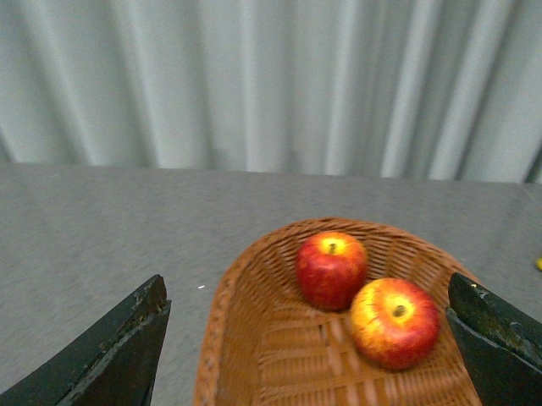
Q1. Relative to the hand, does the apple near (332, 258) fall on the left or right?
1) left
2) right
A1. 2

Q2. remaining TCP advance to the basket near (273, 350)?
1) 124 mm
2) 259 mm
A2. 1

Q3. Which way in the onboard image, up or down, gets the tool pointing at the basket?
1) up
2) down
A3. 2

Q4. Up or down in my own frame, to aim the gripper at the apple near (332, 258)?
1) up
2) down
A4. 2

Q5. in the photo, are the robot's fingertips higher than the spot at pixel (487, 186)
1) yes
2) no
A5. 2

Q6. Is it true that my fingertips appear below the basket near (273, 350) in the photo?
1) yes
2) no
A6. 2

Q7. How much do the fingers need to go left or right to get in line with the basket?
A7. 6 mm to the left.

